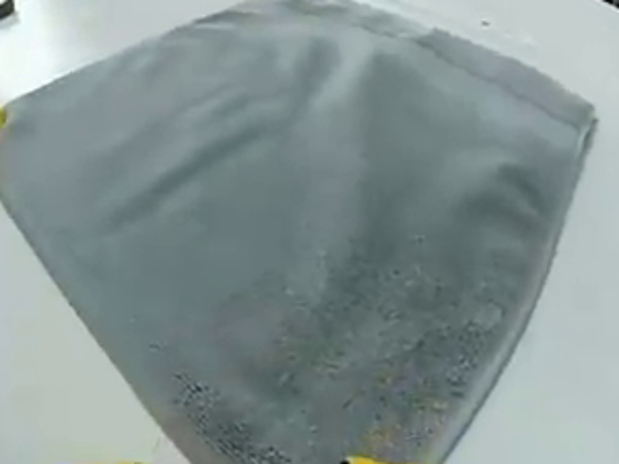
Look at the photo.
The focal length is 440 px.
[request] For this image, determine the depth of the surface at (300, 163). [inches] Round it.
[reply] About 9 inches from the camera.
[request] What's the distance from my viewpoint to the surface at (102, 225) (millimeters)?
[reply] That's 188 millimeters.
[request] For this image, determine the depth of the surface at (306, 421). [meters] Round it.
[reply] About 0.13 meters from the camera.
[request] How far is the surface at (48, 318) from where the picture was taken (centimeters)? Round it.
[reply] Close to 15 centimeters.
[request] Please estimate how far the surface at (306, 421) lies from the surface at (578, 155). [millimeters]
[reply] Just about 245 millimeters.
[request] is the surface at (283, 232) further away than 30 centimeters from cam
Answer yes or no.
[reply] no
